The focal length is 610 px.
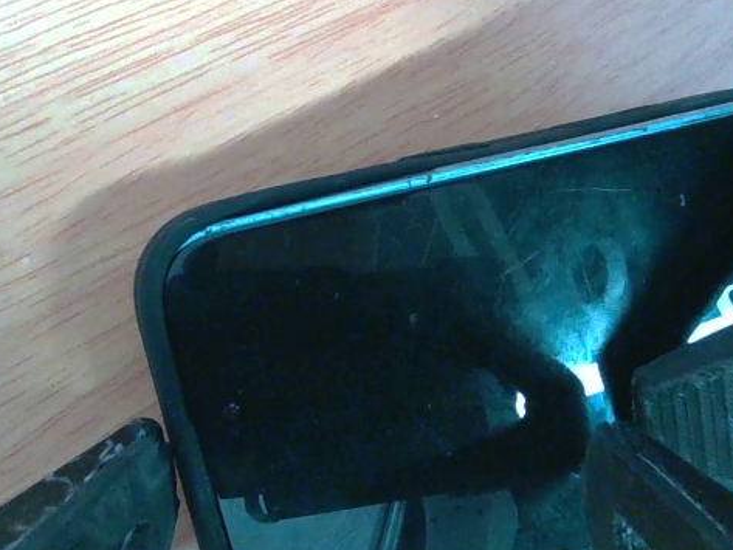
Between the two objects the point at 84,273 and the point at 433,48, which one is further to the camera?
the point at 433,48

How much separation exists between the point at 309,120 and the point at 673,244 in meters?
0.070

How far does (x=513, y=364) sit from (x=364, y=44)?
0.067 metres

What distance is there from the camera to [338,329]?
0.318 feet

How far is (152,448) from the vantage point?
3.41 inches

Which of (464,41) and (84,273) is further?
(464,41)

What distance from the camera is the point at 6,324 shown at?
0.095 metres

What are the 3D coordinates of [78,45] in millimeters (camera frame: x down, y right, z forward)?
(-37, -47, 97)

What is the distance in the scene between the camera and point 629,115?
0.132 metres

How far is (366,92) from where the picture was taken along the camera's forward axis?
0.117 meters

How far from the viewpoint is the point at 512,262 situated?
10.1 centimetres

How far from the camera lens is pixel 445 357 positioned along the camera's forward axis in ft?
0.335

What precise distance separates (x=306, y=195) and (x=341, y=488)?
4.9cm

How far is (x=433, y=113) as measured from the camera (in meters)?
0.124

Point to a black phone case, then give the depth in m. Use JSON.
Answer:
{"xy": [160, 340], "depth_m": 0.092}

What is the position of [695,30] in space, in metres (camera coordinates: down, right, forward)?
(-0.064, 0.087, 0.154)

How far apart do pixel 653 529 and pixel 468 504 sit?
0.041 metres
